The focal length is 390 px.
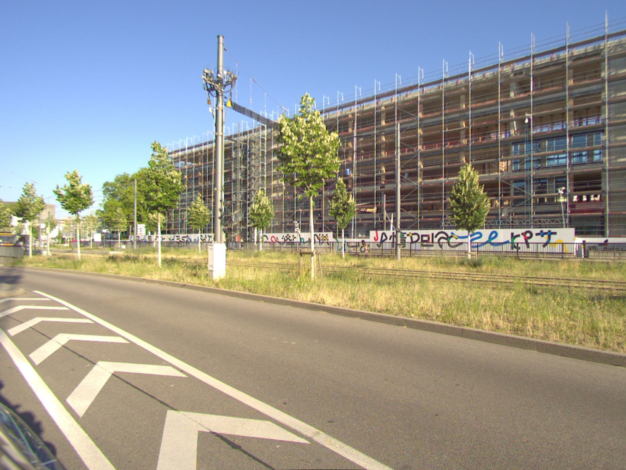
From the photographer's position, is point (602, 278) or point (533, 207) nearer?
point (602, 278)

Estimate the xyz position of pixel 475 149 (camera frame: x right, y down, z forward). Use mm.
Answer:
(18513, -9478, 43776)

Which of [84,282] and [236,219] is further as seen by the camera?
[236,219]

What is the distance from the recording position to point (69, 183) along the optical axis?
989 inches

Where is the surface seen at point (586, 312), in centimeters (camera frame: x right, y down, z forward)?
(513, 141, 715)

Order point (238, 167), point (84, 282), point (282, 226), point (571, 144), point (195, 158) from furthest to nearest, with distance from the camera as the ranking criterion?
1. point (195, 158)
2. point (238, 167)
3. point (282, 226)
4. point (571, 144)
5. point (84, 282)

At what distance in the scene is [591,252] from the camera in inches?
1243

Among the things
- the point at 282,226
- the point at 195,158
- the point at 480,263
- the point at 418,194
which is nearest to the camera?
the point at 480,263

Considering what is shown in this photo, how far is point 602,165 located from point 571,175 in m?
2.59

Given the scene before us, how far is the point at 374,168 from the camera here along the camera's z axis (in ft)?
166

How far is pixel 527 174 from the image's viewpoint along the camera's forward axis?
40.3 metres

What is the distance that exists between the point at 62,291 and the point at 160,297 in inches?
172

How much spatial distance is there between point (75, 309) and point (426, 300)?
775 cm

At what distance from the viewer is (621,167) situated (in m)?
33.7

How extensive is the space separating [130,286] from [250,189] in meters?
57.5

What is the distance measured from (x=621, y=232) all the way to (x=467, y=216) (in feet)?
71.9

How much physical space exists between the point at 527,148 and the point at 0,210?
170ft

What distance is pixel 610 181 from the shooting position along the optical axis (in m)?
35.5

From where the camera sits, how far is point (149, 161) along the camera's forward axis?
1940 centimetres

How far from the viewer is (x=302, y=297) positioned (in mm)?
8945

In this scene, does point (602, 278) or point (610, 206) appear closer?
point (602, 278)

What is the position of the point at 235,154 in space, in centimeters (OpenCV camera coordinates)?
(-1421, -1439, 7253)

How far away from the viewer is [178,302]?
965 centimetres
